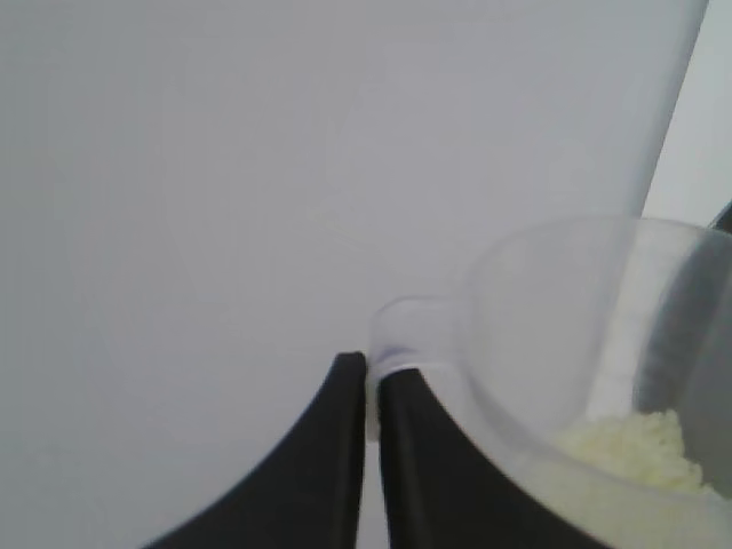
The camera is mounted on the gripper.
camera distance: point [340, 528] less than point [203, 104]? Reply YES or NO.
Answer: YES.
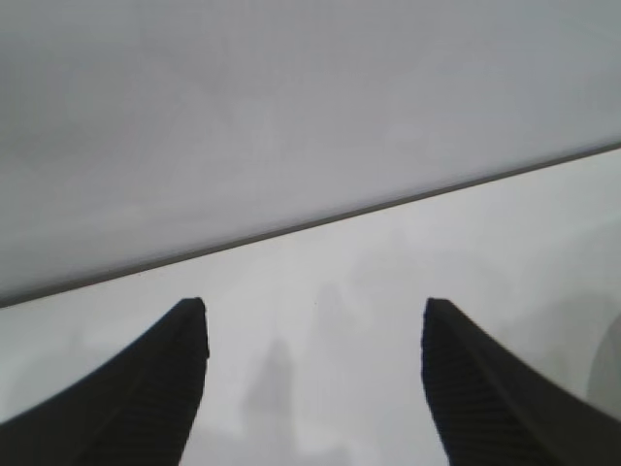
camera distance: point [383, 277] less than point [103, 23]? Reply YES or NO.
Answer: NO.
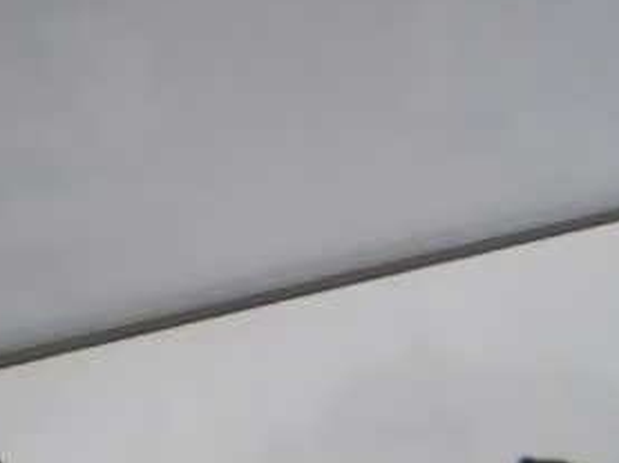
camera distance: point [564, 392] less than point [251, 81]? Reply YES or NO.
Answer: NO.
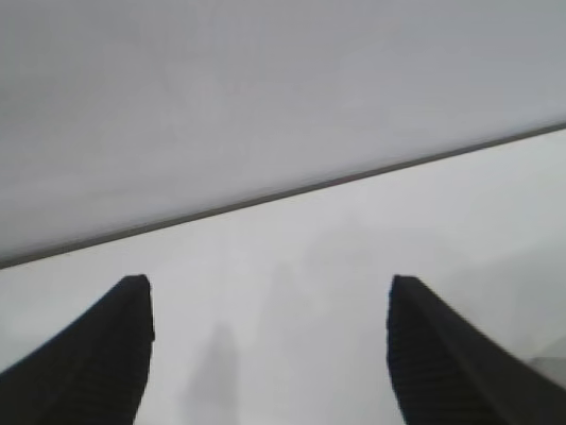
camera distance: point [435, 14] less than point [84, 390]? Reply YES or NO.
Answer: NO.
